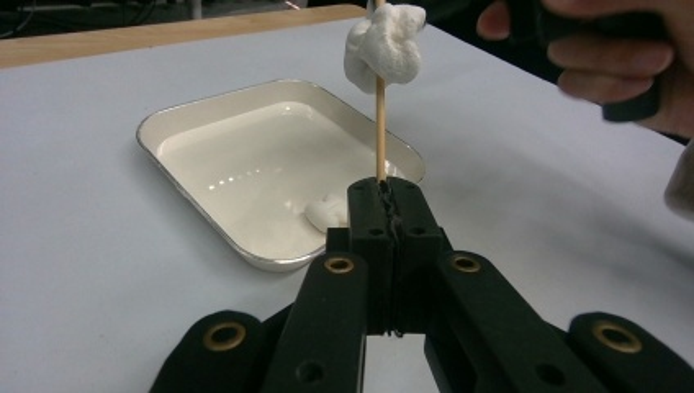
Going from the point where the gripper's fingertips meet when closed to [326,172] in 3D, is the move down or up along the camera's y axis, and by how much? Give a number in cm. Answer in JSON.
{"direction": "up", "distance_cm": 2.4}

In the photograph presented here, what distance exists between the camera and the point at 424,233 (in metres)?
0.08

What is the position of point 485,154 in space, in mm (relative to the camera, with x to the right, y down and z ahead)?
(122, -37, 313)

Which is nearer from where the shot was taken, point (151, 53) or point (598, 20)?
point (598, 20)

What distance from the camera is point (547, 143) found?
1.155 feet

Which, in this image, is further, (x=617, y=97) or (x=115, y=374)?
(x=617, y=97)

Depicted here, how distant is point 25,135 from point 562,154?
42.8 centimetres

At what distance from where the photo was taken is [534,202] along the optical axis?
27.7cm

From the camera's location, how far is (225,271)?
0.18 meters

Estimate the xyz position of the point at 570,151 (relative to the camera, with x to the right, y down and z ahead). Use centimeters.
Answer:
(22.1, -4.5, 34.9)

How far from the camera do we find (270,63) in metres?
0.36

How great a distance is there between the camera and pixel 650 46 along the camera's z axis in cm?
16.9

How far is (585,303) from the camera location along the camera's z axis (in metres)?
0.21

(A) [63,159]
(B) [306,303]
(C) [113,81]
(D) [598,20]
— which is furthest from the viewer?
(C) [113,81]

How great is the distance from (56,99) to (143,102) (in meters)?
0.06

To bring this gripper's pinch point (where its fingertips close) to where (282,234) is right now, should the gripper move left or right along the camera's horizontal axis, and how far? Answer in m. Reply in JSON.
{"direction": "left", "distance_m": 0.047}

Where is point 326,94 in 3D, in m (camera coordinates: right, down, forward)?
(-0.017, -0.086, 0.297)

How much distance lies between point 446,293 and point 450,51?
0.49m

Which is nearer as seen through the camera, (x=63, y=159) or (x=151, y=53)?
(x=63, y=159)

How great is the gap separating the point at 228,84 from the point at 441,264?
294 millimetres

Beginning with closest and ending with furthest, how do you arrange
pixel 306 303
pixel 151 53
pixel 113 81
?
pixel 306 303 < pixel 113 81 < pixel 151 53

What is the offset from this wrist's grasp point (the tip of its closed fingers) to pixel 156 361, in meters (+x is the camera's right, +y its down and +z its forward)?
(-0.089, 0.061, 0.033)

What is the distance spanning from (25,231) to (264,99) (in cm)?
17.6

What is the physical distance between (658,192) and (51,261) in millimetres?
459

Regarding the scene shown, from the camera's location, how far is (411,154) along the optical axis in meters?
0.26

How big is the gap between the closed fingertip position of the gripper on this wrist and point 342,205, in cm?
9.9

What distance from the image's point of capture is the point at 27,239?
17.3 cm
